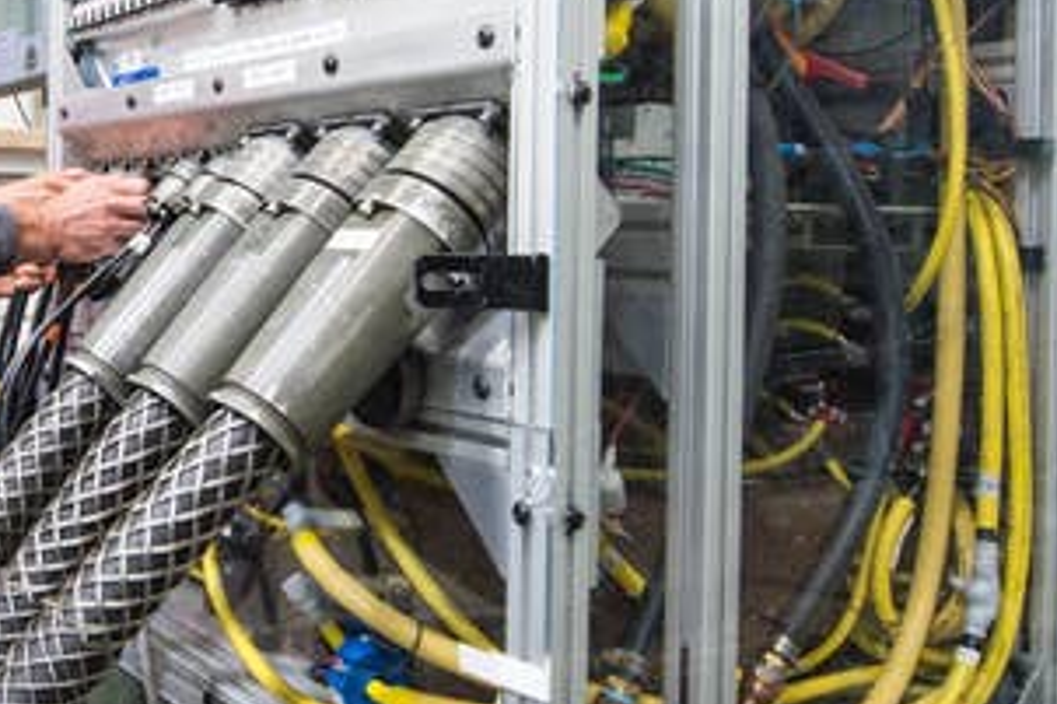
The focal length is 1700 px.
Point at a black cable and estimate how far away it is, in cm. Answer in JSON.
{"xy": [880, 352], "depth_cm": 209.4}
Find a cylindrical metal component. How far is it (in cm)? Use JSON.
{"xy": [85, 632], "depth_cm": 178.3}
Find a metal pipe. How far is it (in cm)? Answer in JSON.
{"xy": [141, 436], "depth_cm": 191.1}
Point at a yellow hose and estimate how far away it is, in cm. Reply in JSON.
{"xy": [1020, 474], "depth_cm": 214.6}
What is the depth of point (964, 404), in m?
2.137
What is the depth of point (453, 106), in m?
1.969
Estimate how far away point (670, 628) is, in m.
1.874
